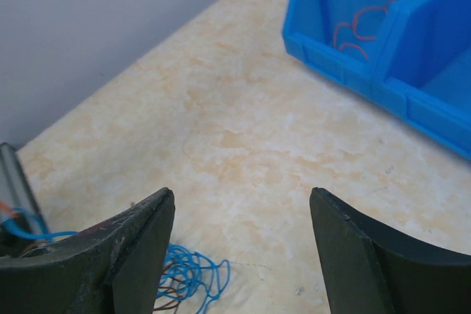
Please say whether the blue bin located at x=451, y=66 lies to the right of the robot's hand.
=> yep
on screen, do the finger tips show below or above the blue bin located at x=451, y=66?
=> below
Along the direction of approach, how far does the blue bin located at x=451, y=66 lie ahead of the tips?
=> roughly 224 mm
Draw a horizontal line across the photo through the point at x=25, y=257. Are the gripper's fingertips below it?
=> nope
